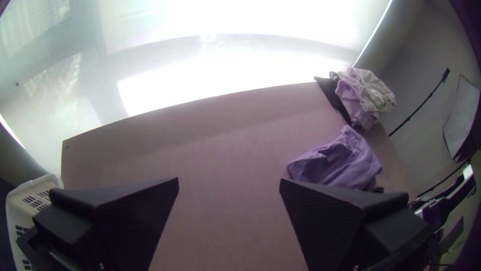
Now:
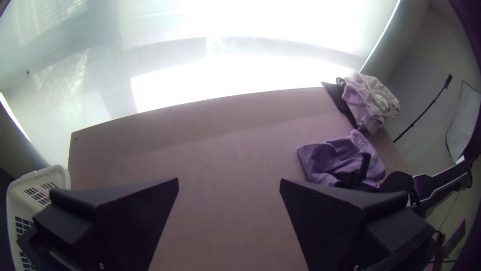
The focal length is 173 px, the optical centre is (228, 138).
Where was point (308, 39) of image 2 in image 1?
[300, 34]
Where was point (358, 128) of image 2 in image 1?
[353, 124]
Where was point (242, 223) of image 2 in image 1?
[234, 225]
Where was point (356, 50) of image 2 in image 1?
[351, 44]
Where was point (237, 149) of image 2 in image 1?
[227, 151]
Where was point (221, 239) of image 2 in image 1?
[214, 242]
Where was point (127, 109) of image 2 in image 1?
[117, 113]
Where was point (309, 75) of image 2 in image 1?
[302, 69]
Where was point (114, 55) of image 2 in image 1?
[102, 59]
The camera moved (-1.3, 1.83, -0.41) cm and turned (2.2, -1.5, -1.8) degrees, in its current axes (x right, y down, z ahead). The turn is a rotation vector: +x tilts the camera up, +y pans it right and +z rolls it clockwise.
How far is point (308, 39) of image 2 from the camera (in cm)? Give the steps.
Same point in image 1: (300, 34)
Lens distortion: too large to triangulate
Depth by eye ≈ 55.6 cm
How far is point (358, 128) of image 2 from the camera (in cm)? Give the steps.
Same point in image 1: (353, 124)
Lens distortion: too large to triangulate
Depth by eye ≈ 51.5 cm
